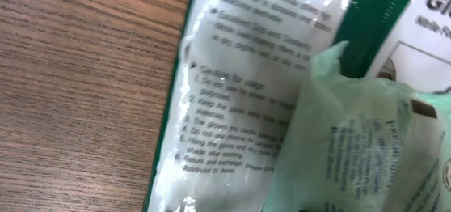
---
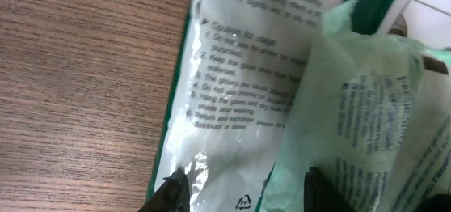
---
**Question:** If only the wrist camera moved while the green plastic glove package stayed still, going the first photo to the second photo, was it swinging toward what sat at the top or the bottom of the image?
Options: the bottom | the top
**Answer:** the bottom

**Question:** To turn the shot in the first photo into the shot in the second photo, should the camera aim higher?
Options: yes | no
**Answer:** no

